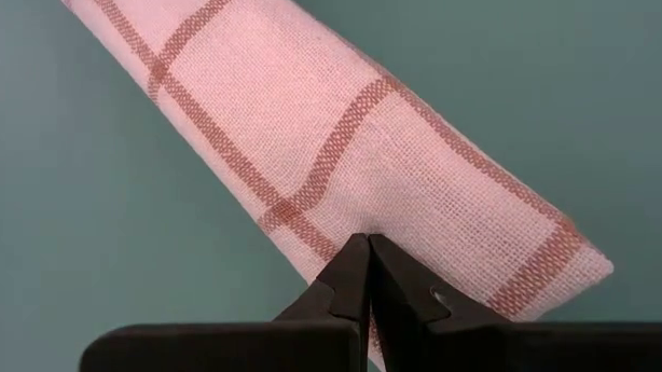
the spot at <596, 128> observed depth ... 11.5 centimetres.
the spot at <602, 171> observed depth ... 11.3 centimetres.
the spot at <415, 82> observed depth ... 13.5 centimetres.
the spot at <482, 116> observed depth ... 12.6 centimetres.
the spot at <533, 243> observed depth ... 8.9 centimetres.
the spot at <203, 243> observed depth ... 15.1 centimetres.
